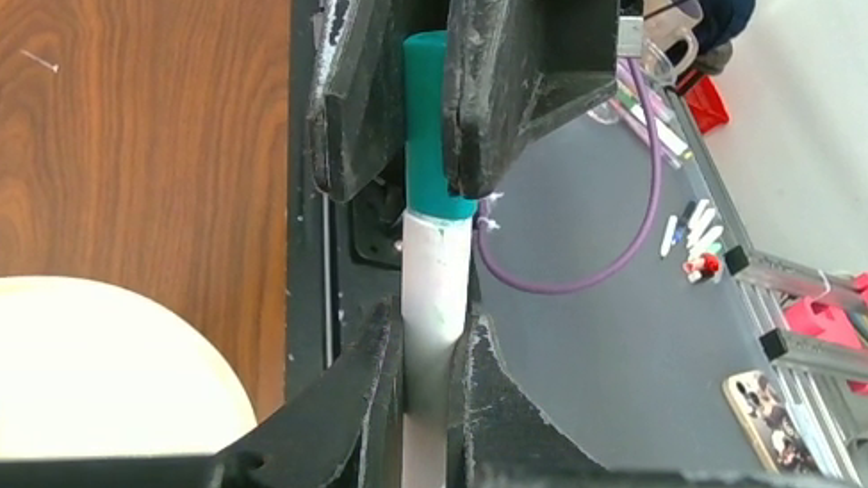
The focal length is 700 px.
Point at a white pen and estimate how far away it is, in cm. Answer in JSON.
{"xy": [432, 307], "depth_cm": 12.6}
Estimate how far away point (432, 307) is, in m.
0.126
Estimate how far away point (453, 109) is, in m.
0.087
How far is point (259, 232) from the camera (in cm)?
48.3
